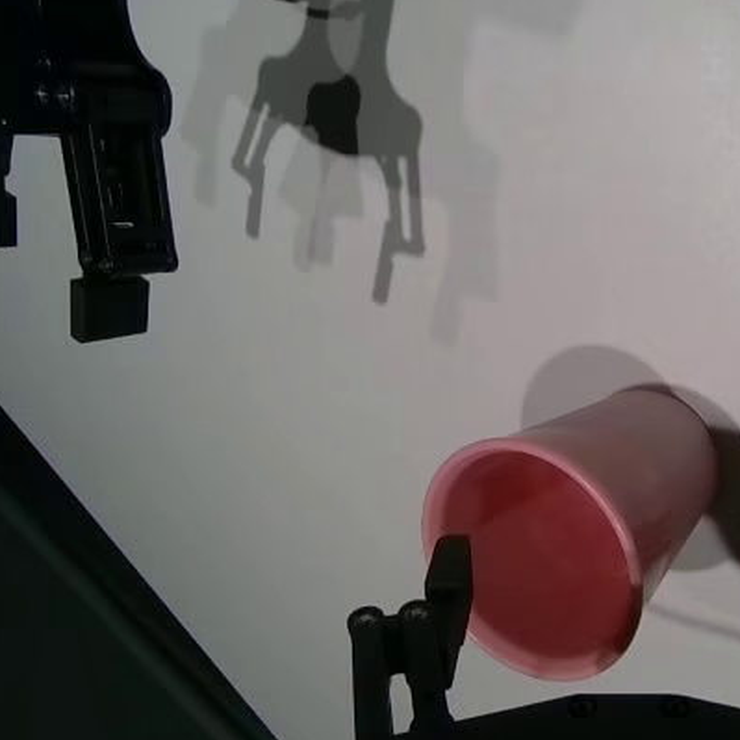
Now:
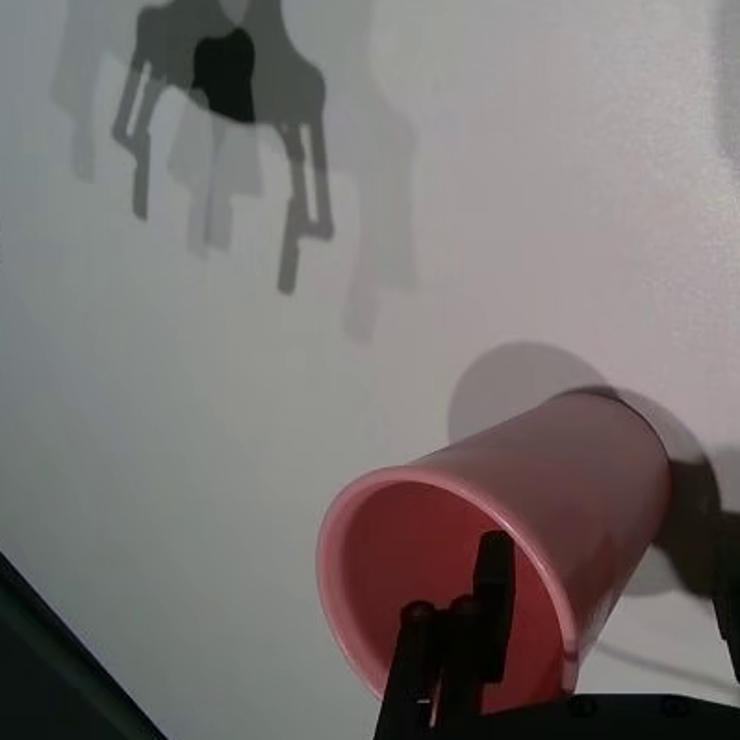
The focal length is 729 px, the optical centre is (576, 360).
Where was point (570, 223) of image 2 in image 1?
[639, 236]
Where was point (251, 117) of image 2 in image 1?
[355, 150]
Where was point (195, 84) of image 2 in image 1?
[307, 122]
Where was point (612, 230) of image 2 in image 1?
[677, 242]
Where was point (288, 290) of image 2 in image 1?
[382, 299]
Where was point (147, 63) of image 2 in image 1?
[266, 105]
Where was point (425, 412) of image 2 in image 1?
[504, 411]
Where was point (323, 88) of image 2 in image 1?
[420, 126]
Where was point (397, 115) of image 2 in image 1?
[485, 144]
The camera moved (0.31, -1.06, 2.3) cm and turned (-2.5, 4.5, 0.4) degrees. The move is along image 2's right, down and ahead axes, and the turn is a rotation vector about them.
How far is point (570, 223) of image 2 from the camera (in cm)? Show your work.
Match in image 1: (639, 236)
Lens distortion: small
Corrected for the turn = (639, 236) rotated by (2.5, -4.5, -0.4) degrees = (581, 203)
Shift in y = 203 - 223 = -20 px
Pixels from centre = 203 - 360 = -157 px
Depth = (focal length * move down - pixels from centre * move ahead) / shift = (729 * (-1.06) - (-157) * 2.3) / (-20) = (-772.74 - (-361.1)) / (-20) = -411.64 / (-20) = 20.6 cm
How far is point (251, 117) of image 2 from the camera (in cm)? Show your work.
Match in image 1: (355, 150)
Lens distortion: small
Corrected for the turn = (355, 150) rotated by (2.5, -4.5, -0.4) degrees = (286, 110)
Shift in x = 286 - 251 = 35 px
Pixels from centre = 286 - 576 = -290 px
Depth = (focal length * move right - pixels from centre * move ahead) / shift = (729 * 0.31 - (-290) * 2.3) / 35 = (225.99 - (-667)) / 35 = 892.99 / 35 = 25.5 cm
